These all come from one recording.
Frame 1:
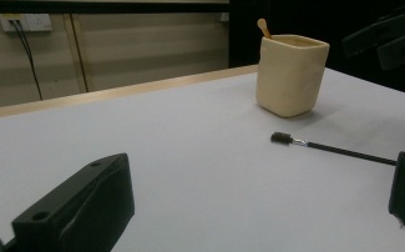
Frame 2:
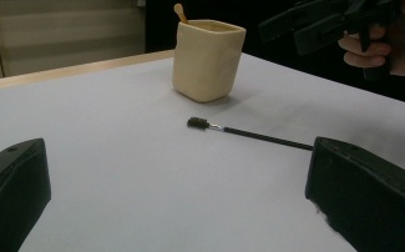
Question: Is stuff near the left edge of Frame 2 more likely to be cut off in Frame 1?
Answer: no

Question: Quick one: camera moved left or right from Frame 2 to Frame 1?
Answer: left

